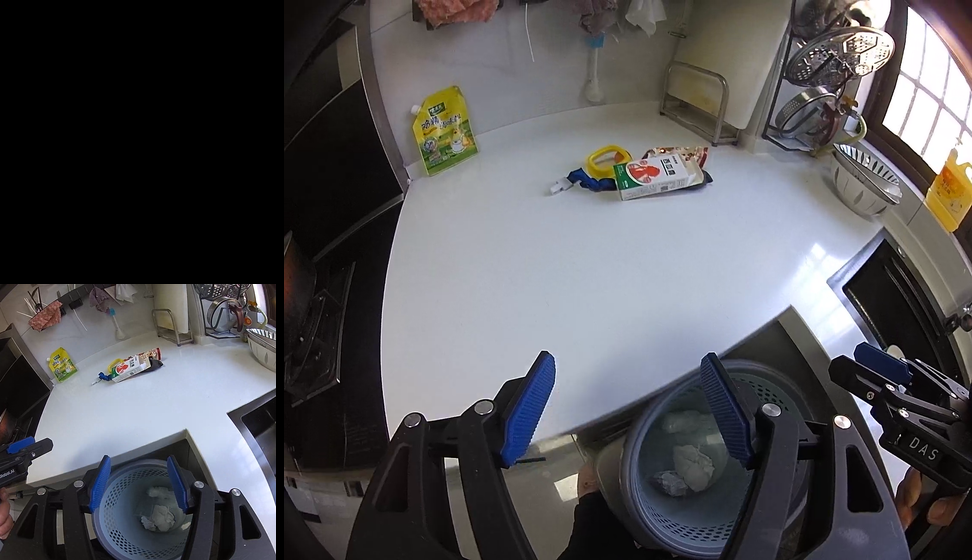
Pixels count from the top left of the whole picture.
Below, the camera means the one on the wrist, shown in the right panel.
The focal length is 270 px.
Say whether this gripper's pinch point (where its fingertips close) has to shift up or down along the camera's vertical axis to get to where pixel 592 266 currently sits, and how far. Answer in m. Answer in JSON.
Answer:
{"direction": "up", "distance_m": 0.059}

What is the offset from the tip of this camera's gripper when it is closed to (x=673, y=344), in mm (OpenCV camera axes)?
(44, 18, 114)

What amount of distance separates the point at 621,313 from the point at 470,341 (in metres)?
0.159

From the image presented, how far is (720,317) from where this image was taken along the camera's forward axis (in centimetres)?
26.3

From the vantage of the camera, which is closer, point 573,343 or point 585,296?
point 573,343

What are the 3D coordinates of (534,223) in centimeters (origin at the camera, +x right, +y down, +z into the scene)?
(-12.5, -8.6, 32.8)

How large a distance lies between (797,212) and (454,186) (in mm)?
630

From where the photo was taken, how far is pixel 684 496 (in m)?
0.386

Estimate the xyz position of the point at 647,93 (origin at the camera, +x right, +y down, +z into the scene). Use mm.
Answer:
(52, -510, 555)

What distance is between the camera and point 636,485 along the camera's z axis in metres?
0.228

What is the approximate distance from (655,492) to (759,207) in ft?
1.745

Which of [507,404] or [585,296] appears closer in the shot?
[507,404]

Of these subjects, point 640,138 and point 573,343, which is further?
point 640,138

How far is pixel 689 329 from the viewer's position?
0.254 m

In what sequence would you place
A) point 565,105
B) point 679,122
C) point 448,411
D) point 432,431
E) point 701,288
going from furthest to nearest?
point 679,122 → point 565,105 → point 701,288 → point 448,411 → point 432,431

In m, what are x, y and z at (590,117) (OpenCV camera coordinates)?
(-0.093, -0.413, 0.539)

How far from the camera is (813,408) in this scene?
0.873 feet

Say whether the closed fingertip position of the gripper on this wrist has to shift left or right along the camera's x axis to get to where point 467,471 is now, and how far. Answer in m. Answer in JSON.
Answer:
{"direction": "left", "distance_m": 0.040}

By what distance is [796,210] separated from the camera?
1.290 ft

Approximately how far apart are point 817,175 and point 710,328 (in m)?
0.579

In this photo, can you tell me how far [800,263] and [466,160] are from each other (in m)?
0.659

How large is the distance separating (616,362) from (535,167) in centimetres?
36.9

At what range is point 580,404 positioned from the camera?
208mm

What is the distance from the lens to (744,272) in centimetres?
30.1

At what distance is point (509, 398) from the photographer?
8.0cm

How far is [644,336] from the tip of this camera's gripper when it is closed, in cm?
11.9

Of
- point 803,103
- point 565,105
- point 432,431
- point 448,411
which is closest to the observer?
point 432,431
